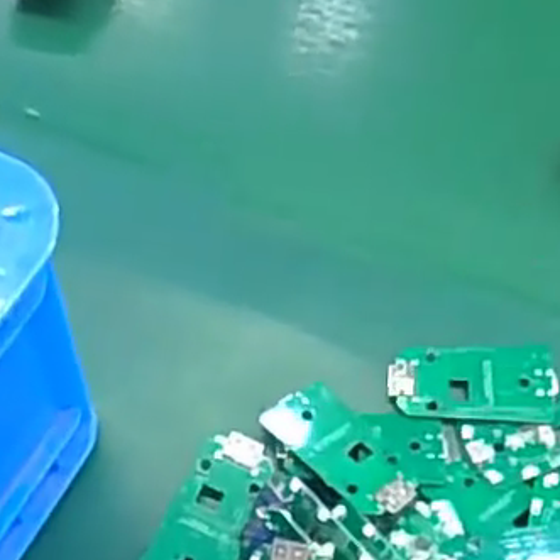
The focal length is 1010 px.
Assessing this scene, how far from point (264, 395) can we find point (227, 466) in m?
0.040

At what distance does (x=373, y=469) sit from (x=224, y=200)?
0.152 m

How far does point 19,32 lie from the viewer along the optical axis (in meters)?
0.534

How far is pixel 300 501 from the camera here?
36.1 cm

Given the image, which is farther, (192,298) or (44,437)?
(192,298)

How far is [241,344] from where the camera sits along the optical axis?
0.428 m

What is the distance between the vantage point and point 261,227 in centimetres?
46.0

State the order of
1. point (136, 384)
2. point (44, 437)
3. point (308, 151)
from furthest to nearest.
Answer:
point (308, 151) → point (136, 384) → point (44, 437)

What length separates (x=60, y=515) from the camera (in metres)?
0.369

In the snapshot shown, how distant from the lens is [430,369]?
1.319ft

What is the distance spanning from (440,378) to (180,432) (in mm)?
105

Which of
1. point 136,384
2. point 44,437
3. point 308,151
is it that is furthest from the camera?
point 308,151

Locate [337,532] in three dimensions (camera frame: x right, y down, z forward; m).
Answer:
(0.020, 0.089, 0.354)

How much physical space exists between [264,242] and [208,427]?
0.097m

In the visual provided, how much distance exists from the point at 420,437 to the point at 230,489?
75 mm

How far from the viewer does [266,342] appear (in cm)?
43.0

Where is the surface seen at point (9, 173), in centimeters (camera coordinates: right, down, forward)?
(-7.4, -2.9, 27.9)

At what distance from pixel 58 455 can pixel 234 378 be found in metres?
0.082

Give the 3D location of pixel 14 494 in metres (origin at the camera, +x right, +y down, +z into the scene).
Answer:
(-0.094, 0.076, 0.353)

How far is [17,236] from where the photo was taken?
0.877ft

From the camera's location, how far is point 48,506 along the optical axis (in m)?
0.368

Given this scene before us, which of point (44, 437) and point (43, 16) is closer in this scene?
point (44, 437)

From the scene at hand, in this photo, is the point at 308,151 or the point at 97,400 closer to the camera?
the point at 97,400
